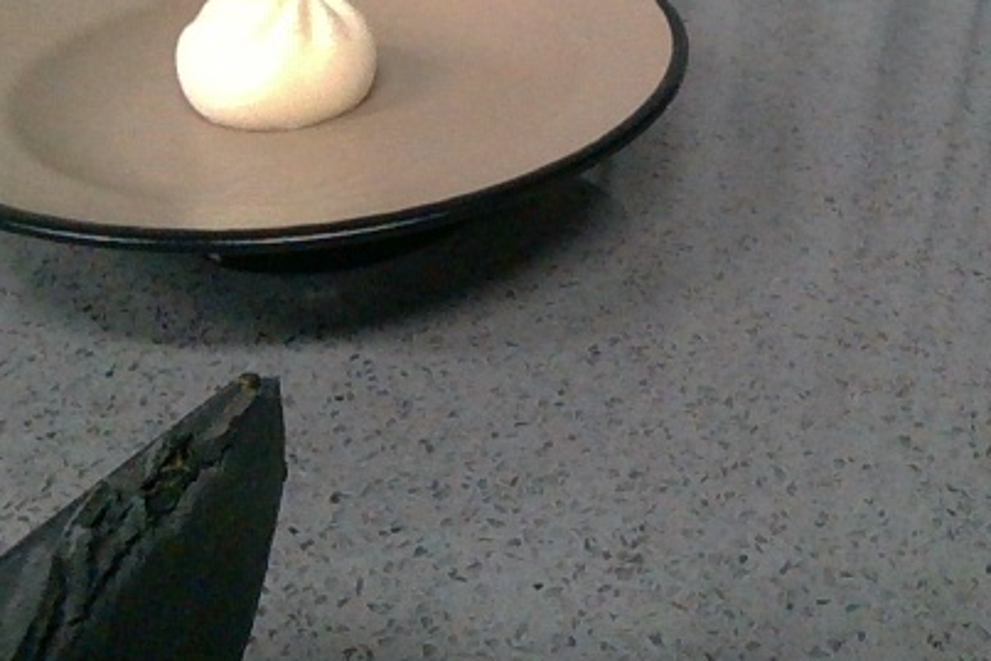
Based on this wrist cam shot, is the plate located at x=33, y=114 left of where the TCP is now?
yes
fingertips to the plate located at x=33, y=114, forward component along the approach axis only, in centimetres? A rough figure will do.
17 centimetres
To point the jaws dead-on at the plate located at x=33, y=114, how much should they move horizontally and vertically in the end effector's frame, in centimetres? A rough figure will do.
16 centimetres left, 5 centimetres down
